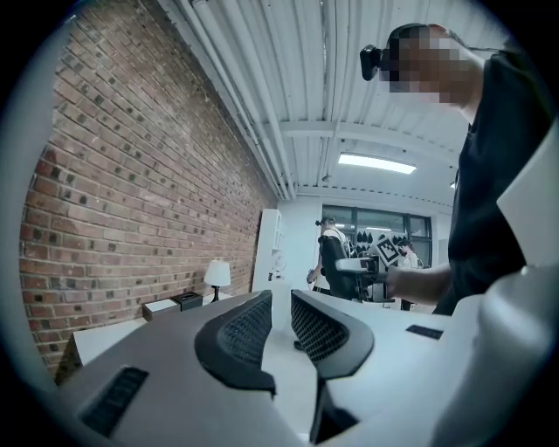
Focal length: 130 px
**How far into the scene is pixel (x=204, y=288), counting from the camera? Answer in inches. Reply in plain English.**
Pixel (x=204, y=288) lies at roughly 41.2in from the camera.

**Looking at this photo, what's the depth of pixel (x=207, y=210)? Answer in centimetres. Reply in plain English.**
In this image, the depth of pixel (x=207, y=210) is roughly 106.6cm.

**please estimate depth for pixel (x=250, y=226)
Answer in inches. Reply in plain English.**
From where the picture was taken, pixel (x=250, y=226) is about 77.9in away.

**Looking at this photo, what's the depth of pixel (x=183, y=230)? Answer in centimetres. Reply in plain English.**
In this image, the depth of pixel (x=183, y=230) is roughly 83.4cm.

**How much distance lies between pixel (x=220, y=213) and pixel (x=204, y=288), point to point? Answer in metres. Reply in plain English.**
A straight line from pixel (x=220, y=213) to pixel (x=204, y=288) would be 0.737m long.

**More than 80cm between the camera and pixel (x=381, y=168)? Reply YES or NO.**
YES

